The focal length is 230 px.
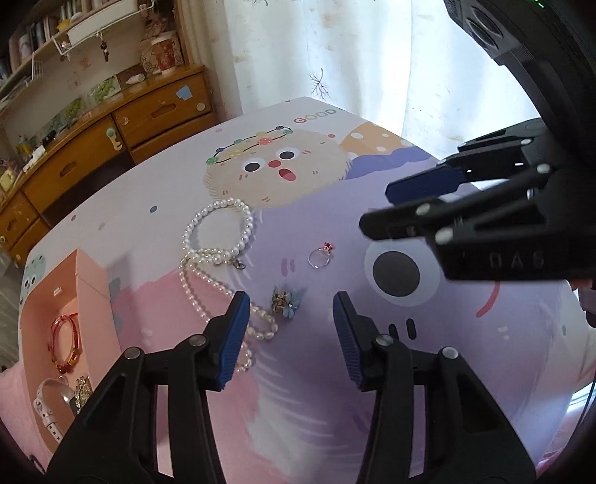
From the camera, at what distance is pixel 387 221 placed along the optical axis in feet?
0.387

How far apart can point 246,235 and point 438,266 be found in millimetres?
169

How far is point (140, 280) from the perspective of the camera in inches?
6.96

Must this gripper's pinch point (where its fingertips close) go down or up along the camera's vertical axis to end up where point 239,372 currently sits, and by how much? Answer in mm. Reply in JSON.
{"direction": "down", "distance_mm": 58}

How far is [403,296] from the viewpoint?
15.4 cm

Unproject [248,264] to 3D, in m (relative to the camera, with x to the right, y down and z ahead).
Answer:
(-0.035, 0.025, 0.182)

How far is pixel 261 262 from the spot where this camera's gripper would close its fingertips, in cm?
5.9

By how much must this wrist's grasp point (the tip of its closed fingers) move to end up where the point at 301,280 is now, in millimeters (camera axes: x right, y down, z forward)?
(7, 0, 40)

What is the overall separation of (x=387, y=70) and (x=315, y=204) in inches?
9.07

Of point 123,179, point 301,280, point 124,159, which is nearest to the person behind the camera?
point 301,280

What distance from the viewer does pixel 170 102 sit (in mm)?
601

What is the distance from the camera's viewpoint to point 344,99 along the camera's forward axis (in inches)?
13.61

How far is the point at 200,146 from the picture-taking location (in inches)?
12.40

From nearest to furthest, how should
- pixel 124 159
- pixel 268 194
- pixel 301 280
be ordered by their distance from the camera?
pixel 301 280, pixel 268 194, pixel 124 159

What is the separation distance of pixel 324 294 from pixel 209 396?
0.366ft

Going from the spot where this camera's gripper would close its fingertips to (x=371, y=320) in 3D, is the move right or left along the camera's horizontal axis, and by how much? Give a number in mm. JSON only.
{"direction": "right", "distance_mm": 34}

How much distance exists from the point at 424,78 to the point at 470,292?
249 millimetres

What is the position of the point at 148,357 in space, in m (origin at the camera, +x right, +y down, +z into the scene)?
(-0.056, 0.048, 0.067)

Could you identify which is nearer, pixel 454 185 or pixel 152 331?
pixel 454 185

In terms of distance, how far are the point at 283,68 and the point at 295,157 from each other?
0.994 ft

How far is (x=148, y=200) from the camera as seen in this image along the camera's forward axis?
0.809 ft

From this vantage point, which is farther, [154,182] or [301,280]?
[154,182]

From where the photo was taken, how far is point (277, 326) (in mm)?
149

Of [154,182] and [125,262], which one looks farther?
[154,182]

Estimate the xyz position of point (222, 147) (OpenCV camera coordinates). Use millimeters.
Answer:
(-101, -124, 303)

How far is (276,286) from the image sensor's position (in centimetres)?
16.9

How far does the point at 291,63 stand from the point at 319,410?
0.550 meters
